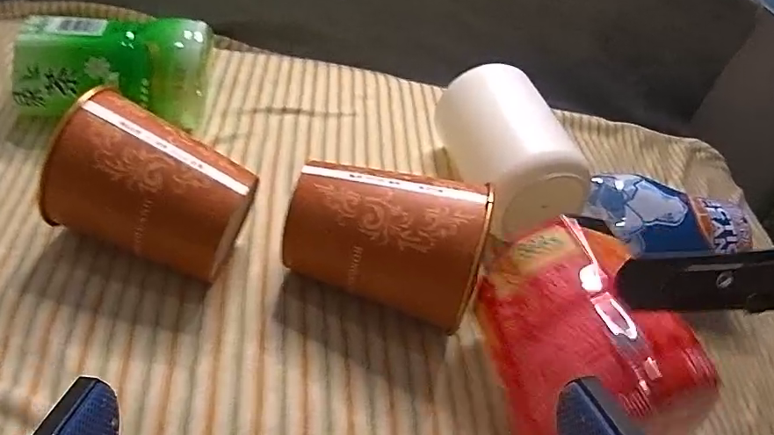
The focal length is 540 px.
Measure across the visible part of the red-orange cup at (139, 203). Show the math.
Physical span: about 5.4 cm
Endpoints: (122, 247), (170, 125)
Apparent span = sqrt((170 - 122)^2 + (247 - 125)^2) = 131 px
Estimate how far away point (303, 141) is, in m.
0.325
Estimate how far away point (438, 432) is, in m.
0.206
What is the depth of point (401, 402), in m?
0.213
